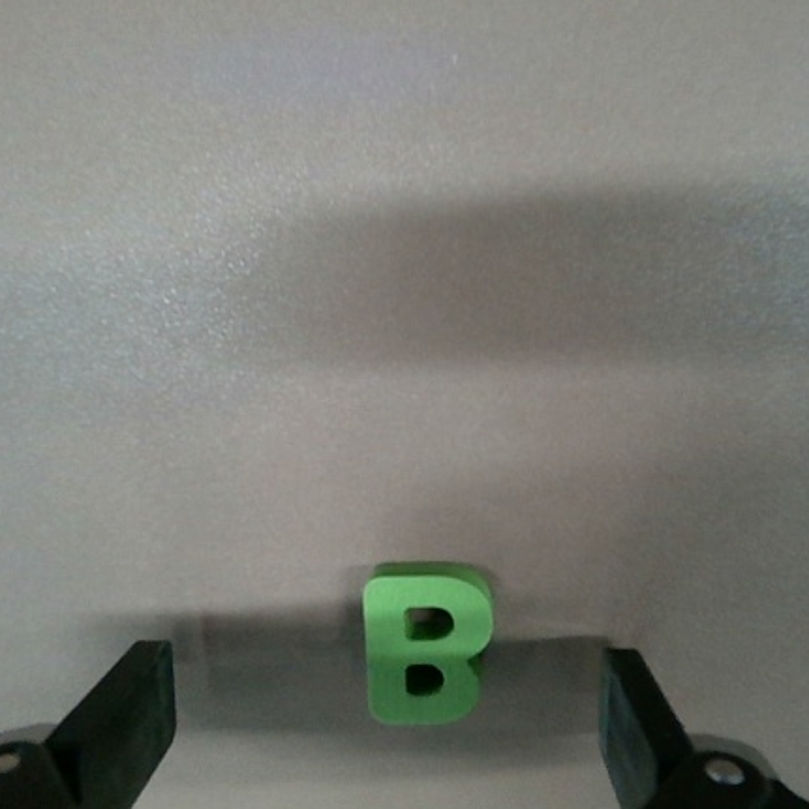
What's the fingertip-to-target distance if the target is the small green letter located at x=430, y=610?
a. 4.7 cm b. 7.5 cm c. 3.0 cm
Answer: c
